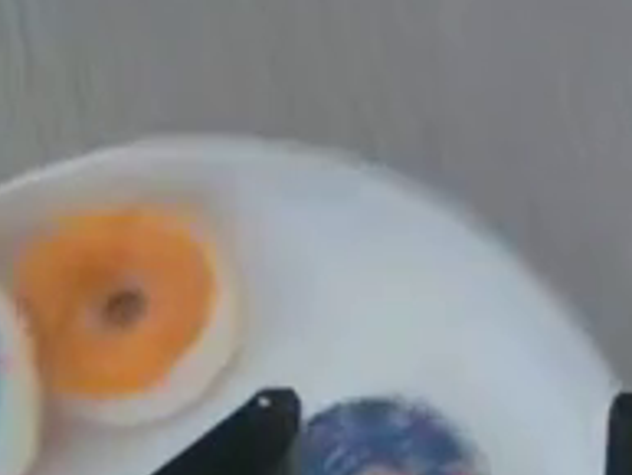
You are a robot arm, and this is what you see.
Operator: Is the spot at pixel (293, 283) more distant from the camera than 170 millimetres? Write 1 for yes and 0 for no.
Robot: 1
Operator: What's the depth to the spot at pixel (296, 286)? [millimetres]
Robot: Somewhere near 241 millimetres.
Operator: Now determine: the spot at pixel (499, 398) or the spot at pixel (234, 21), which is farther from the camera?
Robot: It's the spot at pixel (234, 21).
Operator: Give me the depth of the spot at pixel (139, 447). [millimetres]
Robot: I'd say 231 millimetres.
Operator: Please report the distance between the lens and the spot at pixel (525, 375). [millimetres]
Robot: 225 millimetres or so.
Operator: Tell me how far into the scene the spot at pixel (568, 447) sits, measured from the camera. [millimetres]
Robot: The camera is 221 millimetres from the spot at pixel (568, 447).
